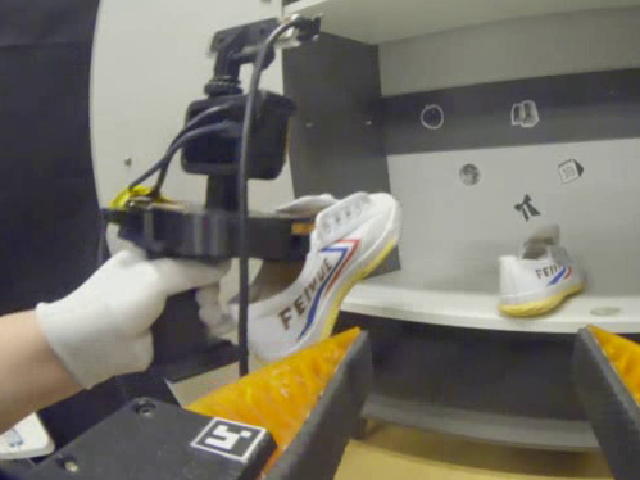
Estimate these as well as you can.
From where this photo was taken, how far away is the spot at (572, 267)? 44.5 cm
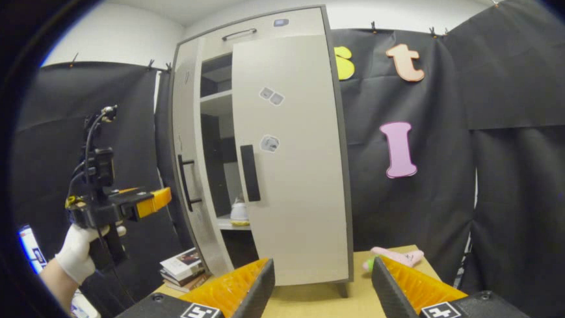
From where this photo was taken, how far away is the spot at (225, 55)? 59.4 cm
